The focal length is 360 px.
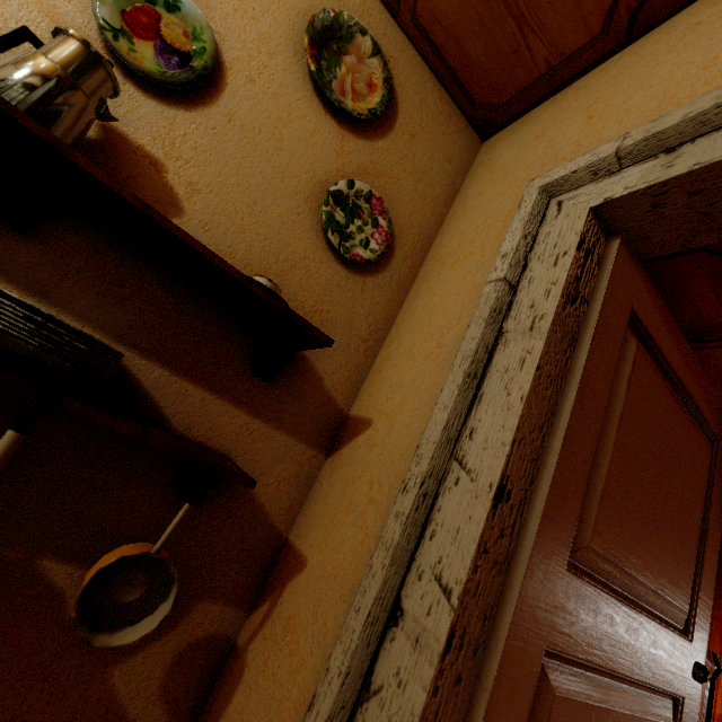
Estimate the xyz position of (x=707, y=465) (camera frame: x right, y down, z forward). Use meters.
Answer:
(1.21, 0.36, 1.26)

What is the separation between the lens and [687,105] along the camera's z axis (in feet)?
2.69

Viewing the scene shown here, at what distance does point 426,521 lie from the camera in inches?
30.8

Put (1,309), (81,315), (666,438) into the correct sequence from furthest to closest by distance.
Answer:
1. (666,438)
2. (81,315)
3. (1,309)

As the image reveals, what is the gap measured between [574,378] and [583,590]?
0.47 meters

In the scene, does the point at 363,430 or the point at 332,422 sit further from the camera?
the point at 332,422

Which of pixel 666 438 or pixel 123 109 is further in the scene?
pixel 666 438

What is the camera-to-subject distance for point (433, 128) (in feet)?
5.15

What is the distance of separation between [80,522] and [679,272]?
2691 mm

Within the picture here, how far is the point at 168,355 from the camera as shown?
1.00m

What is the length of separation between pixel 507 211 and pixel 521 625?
117 cm

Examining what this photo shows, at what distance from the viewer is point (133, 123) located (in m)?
0.97

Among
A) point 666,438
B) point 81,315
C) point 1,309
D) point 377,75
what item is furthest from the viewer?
point 377,75

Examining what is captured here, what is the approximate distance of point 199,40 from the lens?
1.04 meters

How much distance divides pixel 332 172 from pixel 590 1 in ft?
3.28

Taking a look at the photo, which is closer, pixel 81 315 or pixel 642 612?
pixel 81 315

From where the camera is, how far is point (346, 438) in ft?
3.97

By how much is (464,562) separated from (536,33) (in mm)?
1751

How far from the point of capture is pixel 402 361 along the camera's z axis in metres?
1.21

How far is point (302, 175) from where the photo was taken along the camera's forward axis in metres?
1.23

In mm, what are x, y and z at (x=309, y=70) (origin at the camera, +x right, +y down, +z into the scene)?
(-179, -1011, 1257)

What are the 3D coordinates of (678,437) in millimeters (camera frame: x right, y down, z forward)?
(989, 237, 1124)

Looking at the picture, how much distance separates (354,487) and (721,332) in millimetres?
2415
